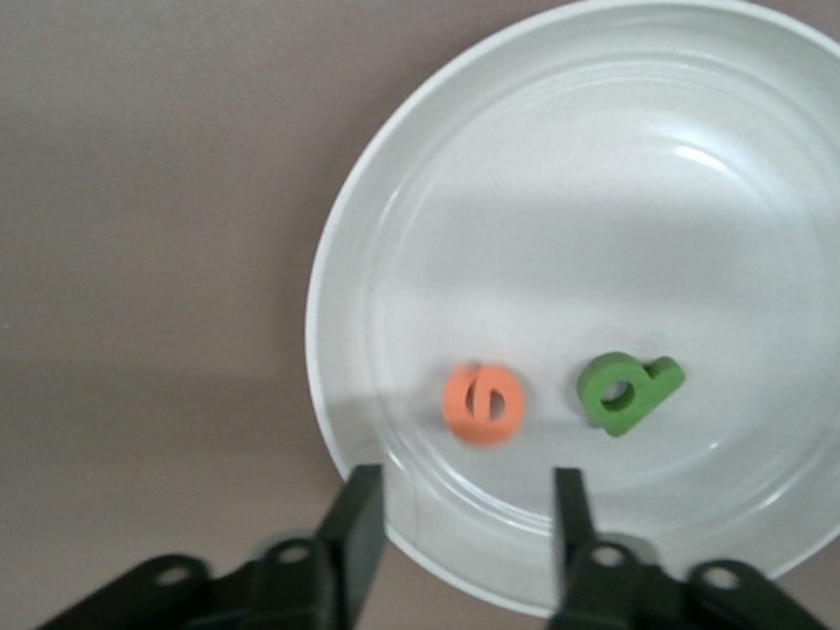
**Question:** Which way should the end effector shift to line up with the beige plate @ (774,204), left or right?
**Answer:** right

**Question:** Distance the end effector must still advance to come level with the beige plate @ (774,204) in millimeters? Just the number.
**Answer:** 47

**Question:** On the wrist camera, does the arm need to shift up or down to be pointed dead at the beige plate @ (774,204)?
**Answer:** up

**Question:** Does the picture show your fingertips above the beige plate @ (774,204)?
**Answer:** no

